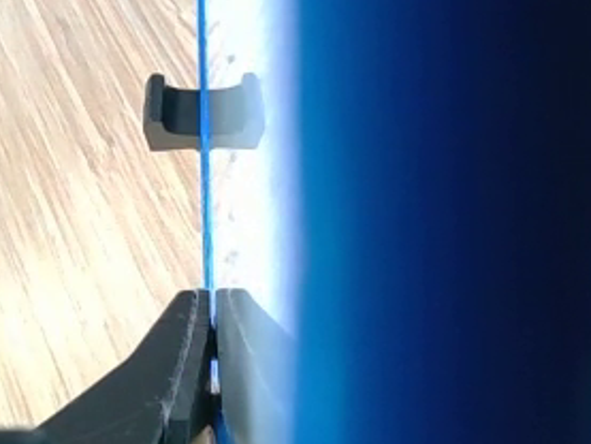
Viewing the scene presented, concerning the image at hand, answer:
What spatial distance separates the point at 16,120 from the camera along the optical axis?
335mm

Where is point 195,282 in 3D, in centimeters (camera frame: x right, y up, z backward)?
(-3.1, -1.8, -25.1)

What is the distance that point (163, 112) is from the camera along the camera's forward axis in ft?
0.710

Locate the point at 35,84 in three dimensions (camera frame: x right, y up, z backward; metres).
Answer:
(-0.104, 0.055, -0.326)

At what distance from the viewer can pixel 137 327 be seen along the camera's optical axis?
270 millimetres

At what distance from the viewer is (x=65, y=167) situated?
0.307 meters

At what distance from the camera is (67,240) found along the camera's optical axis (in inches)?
11.91

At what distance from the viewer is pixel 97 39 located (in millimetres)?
298

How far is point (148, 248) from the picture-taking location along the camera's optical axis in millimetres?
269

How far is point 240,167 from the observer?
0.707ft

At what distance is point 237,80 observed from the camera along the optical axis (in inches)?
8.87

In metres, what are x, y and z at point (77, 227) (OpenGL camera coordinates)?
(-0.079, -0.002, -0.299)
